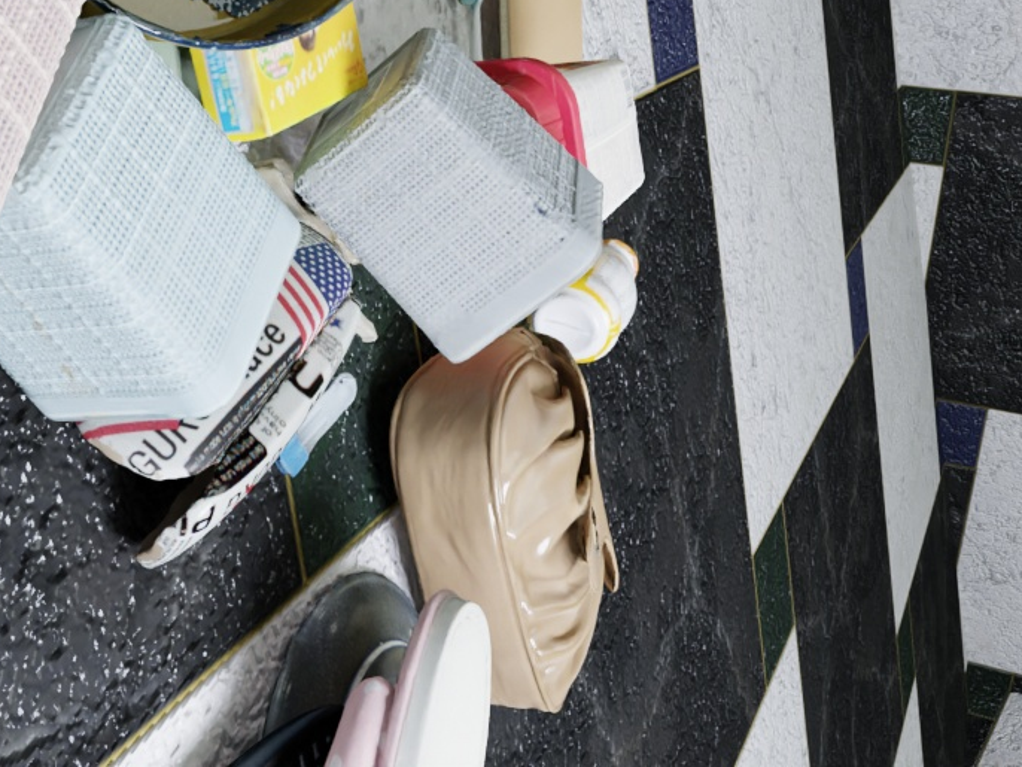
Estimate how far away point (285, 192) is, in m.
0.636
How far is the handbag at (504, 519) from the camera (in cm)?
74.8
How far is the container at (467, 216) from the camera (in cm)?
62.0
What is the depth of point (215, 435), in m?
0.528
